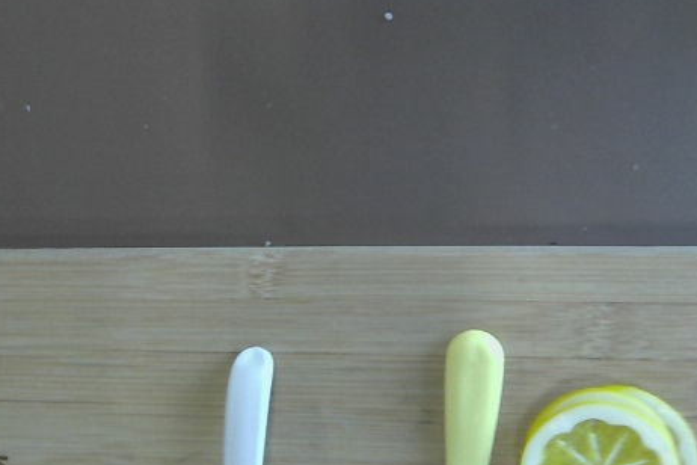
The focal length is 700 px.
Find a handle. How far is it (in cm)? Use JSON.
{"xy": [475, 354], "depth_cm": 26.9}
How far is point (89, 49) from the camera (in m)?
0.307
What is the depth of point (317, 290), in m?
0.283
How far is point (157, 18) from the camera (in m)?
0.303
